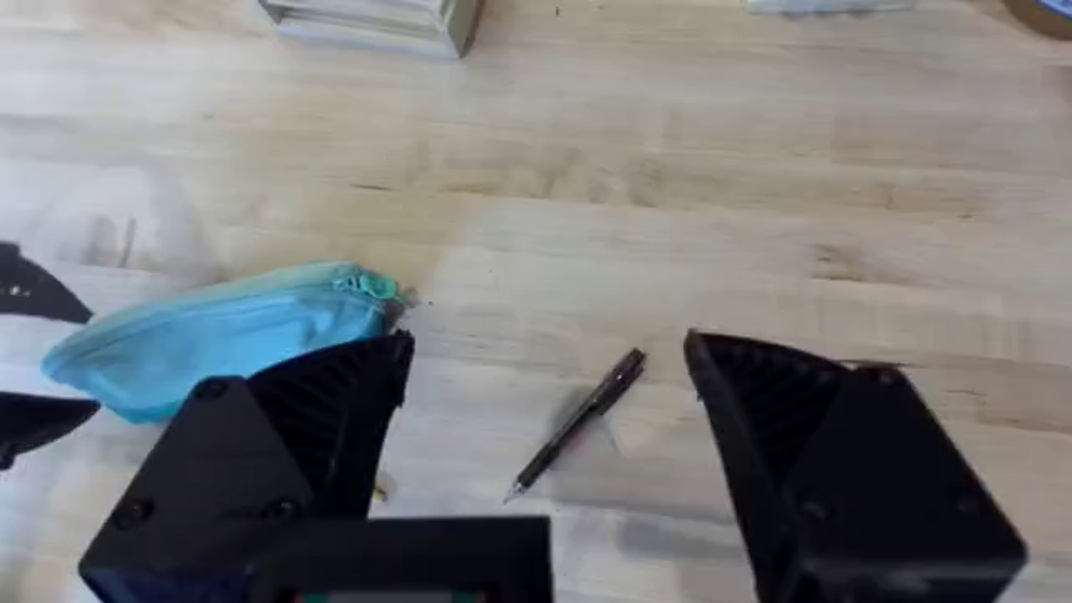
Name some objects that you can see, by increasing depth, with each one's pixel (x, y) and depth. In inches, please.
- light blue pencil case: [139, 362], 17.2 in
- black pen: [627, 371], 17.6 in

